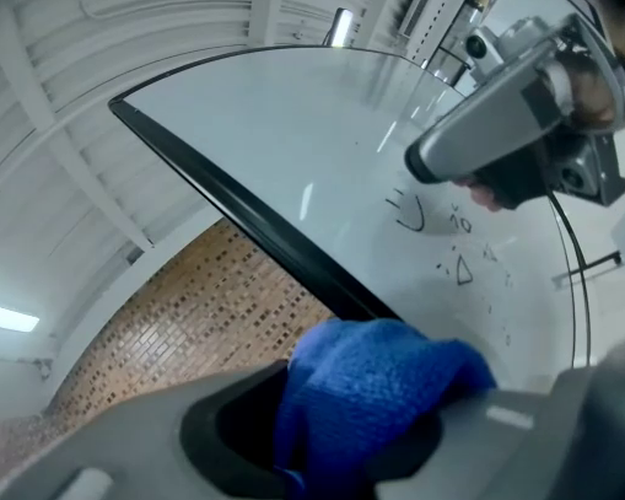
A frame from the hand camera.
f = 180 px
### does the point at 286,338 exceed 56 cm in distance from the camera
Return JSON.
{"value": true}

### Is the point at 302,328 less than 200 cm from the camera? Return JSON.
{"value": true}

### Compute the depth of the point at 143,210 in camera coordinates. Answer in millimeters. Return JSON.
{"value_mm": 1246}

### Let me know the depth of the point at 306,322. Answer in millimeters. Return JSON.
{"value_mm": 1446}

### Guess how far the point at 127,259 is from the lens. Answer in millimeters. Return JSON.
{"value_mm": 1189}

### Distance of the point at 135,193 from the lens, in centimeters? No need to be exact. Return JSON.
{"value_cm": 112}

